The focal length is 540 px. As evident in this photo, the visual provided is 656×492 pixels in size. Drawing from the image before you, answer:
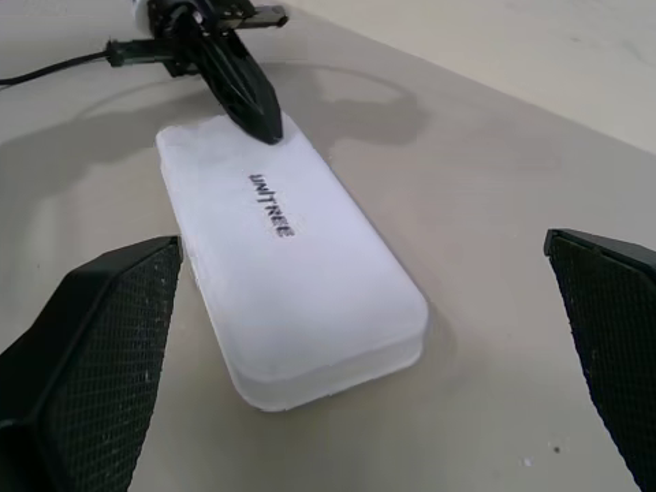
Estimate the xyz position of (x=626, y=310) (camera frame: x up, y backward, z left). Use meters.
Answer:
(-0.009, -0.078, -0.043)

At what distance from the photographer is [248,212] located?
0.28 meters

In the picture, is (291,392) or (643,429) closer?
(643,429)

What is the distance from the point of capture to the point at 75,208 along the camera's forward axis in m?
0.34

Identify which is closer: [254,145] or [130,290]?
[130,290]

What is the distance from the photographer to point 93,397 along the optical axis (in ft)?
0.22

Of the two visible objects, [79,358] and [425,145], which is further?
[425,145]

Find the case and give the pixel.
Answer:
(289, 274)

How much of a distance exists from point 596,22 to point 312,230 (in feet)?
1.44

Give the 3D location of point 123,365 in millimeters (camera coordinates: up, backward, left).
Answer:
(-16, -75, 28)

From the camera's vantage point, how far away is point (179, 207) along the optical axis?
0.29 m

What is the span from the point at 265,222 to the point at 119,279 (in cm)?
20.3

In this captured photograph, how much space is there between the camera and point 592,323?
0.287 ft

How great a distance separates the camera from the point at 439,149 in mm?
366

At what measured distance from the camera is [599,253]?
8.6 centimetres

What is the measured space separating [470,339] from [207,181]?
16.5cm

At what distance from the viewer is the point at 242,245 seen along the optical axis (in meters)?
0.26

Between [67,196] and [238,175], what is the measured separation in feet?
0.41
